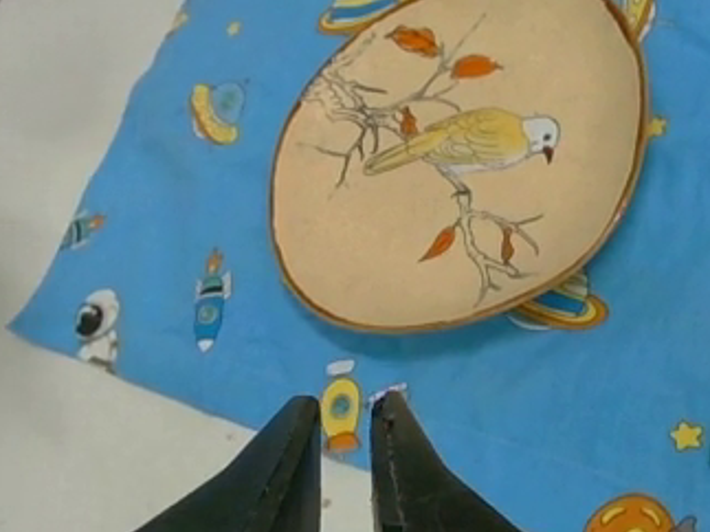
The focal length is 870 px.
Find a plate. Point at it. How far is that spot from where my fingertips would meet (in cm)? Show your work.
Where the fingertips would meet: at (345, 413), depth ≈ 14.9 cm
Plate: at (456, 161), depth ≈ 42.2 cm
Ahead = object depth - fingertip depth = 42.2 - 14.9 = 27.3 cm
Right of the fingertips ≈ 4.4 cm
Down from the fingertips ≈ -8.7 cm
Distance = sqrt(ahead^2 + right^2 + down^2) = sqrt(27.3^2 + 4.4^2 + (-8.7)^2) = 29.0 cm
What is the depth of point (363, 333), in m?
0.417
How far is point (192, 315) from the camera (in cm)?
47.7
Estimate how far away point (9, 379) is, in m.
0.541
